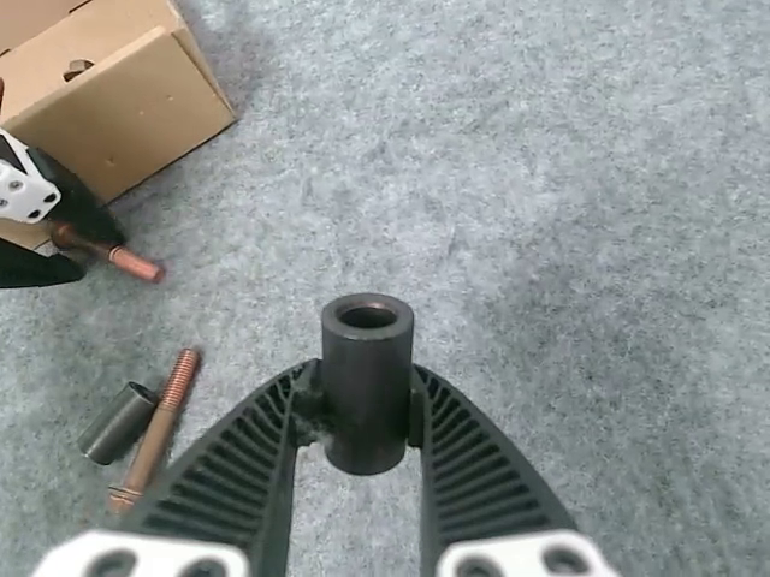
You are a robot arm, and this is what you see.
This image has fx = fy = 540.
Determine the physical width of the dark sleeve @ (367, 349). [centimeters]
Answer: About 1.9 cm.
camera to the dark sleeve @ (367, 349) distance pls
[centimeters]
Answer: About 10.9 cm.
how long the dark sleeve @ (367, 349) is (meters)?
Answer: About 0.042 m.
